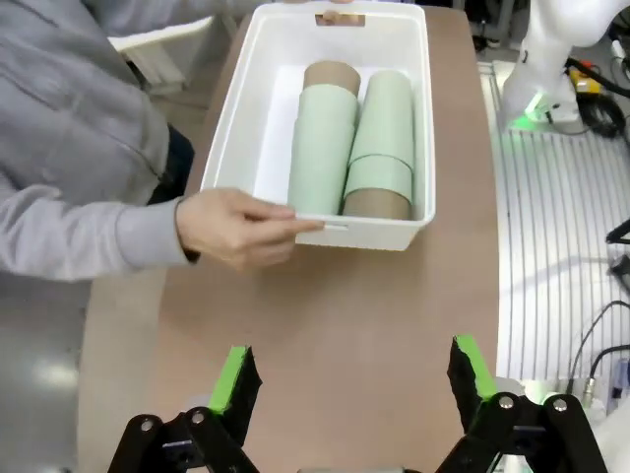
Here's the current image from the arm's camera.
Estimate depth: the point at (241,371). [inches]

4.7 in

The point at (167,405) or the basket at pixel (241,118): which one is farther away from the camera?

the point at (167,405)

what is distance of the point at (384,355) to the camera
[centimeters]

54.1 cm

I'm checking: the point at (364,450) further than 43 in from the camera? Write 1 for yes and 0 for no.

0

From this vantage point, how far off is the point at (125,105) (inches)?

22.9 in

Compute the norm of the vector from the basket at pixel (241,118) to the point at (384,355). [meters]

0.414 m

